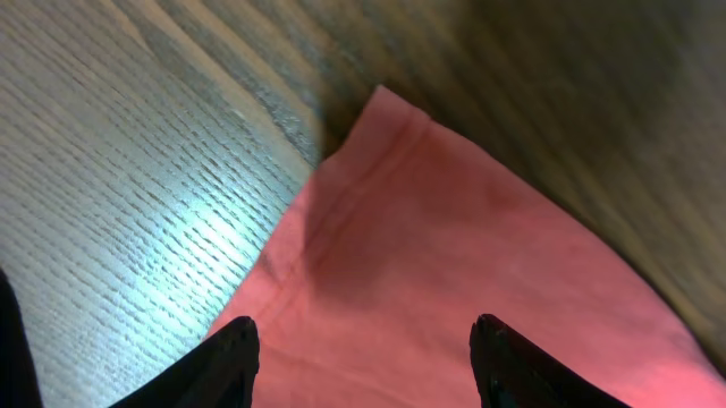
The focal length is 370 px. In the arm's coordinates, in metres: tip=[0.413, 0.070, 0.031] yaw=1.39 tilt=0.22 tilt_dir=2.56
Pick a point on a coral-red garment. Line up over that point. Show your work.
Coral-red garment: at (420, 243)
Going straight down, the gripper lands at: (353, 266)
Offset right in the image ≈ 0.025 m
Offset up in the image ≈ 0.010 m
Image right, in the arm's axes = (cos(yaw), sin(yaw)) = (cos(1.39), sin(1.39)) = (0.180, 0.984)
Image up, in the arm's axes = (-sin(yaw), cos(yaw)) = (-0.984, 0.180)
Move = offset right × image right + offset up × image up = 0.025 × (0.180, 0.984) + 0.010 × (-0.984, 0.180) = (-0.005, 0.026) m
New position = tip + move = (0.413, 0.070) + (-0.005, 0.026) = (0.408, 0.096) m
Distance to move = √((-0.005)² + 0.026²) = 0.026 m
Lined up before moving (within 0.02 m)? 0.026 ≥ 0.02, so no
